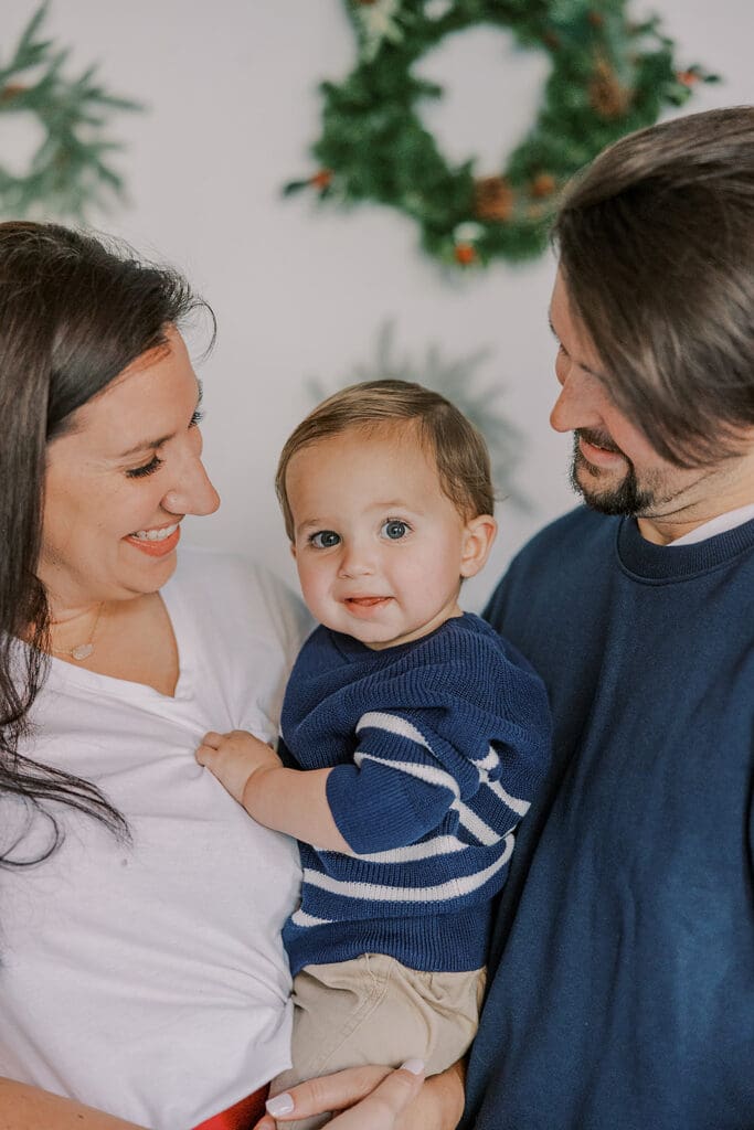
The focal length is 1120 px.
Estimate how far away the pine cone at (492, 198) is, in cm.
268.6
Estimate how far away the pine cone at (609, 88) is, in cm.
259.6
